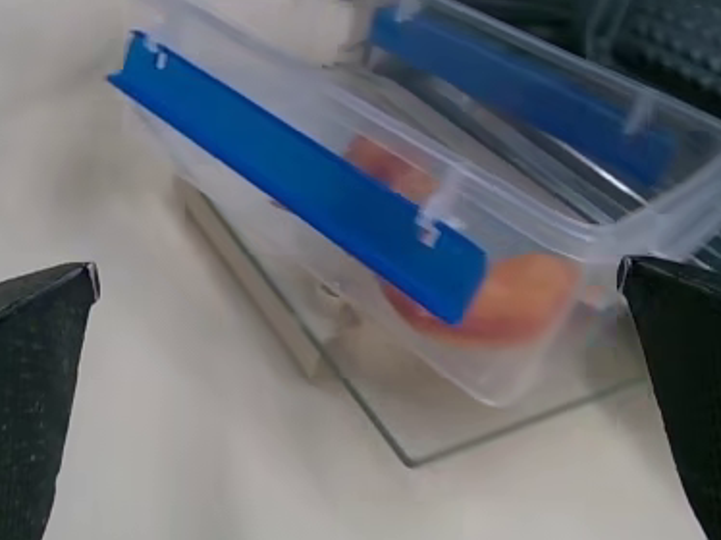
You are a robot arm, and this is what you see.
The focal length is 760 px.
which is nearer, point <95, 218> or point <29, 286>
Options: point <29, 286> | point <95, 218>
point <29, 286>

How far into the scene is point <226, 274>, counting from the camera?
Options: 72.7 centimetres | 18.8 centimetres | 29.5 centimetres | 46.3 centimetres
29.5 centimetres

Please report the distance between the lens and point <174, 315>.
Options: 26.9 centimetres | 38.3 centimetres | 54.5 centimetres
26.9 centimetres

What depth does the camera see point <62, 222> at?
Options: 18.0 centimetres | 30.1 centimetres
30.1 centimetres

camera to point <409, 423> distance pls
Options: 25.0 centimetres | 17.7 centimetres
25.0 centimetres

Depth of point <189, 280> from the viewer?
Options: 109.4 centimetres | 28.7 centimetres | 14.7 centimetres | 56.0 centimetres
28.7 centimetres

How far apart are point <62, 222> and point <174, 315> in real space, point to point?
Options: 7.2 centimetres | 2.2 centimetres | 3.9 centimetres
7.2 centimetres

How far do you reckon point <29, 286> is from point <189, 280>?
Options: 12.6 centimetres | 20.4 centimetres
20.4 centimetres

